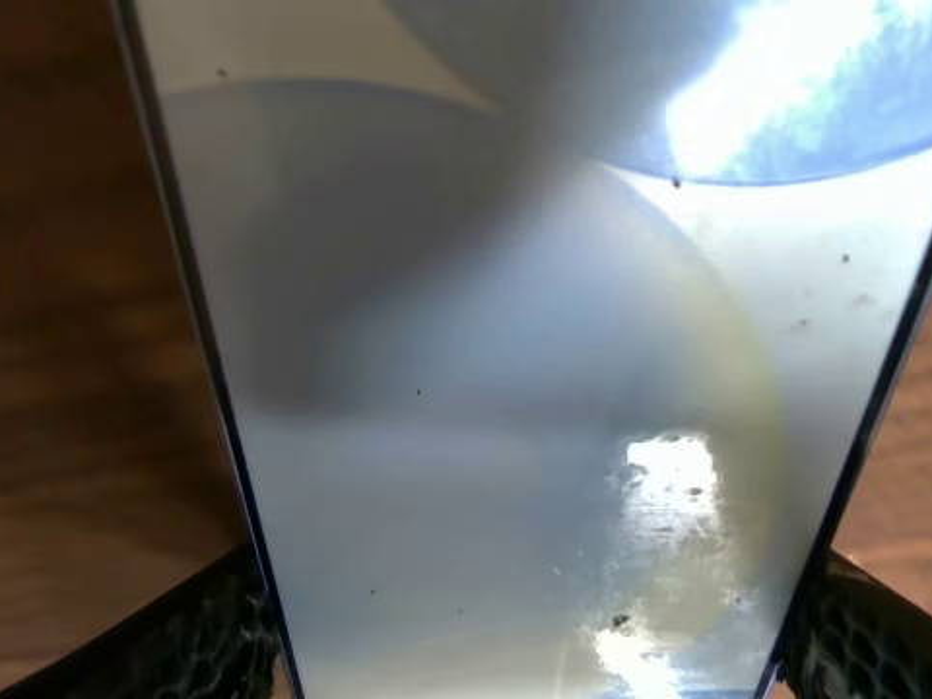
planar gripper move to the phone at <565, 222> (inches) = right 0.1, then up 2.3
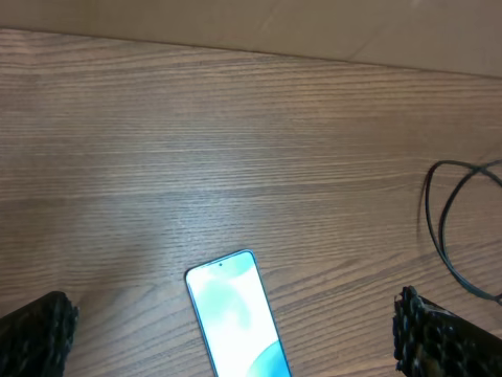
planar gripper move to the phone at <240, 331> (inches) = right 0.1, then down 8.3
